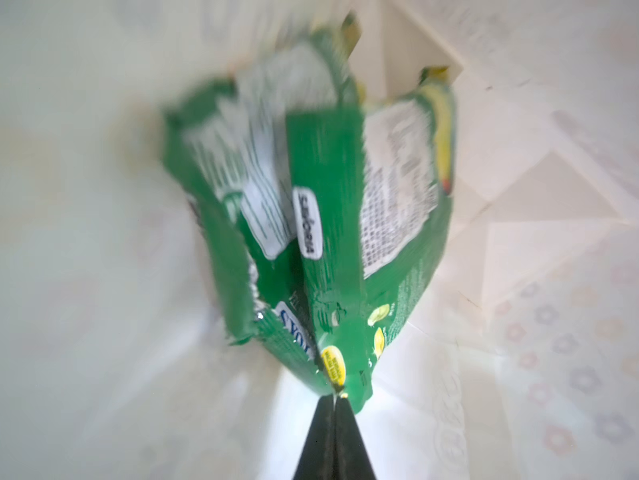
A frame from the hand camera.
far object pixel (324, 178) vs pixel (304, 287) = pixel (304, 287)
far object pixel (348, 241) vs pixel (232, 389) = pixel (232, 389)
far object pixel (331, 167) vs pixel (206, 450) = pixel (206, 450)
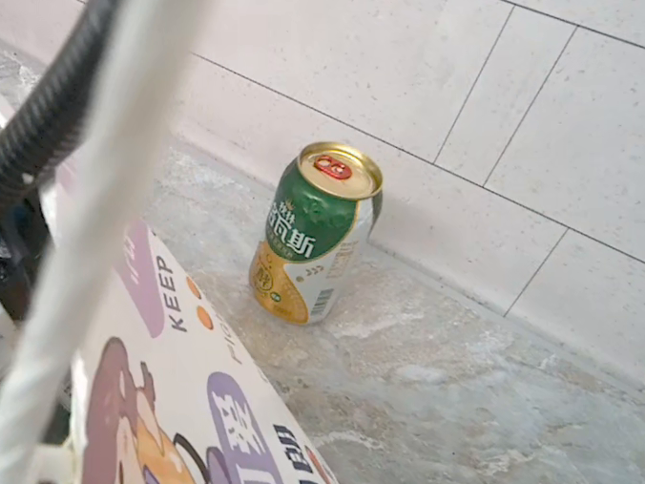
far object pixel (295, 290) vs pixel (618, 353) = pixel (618, 353)
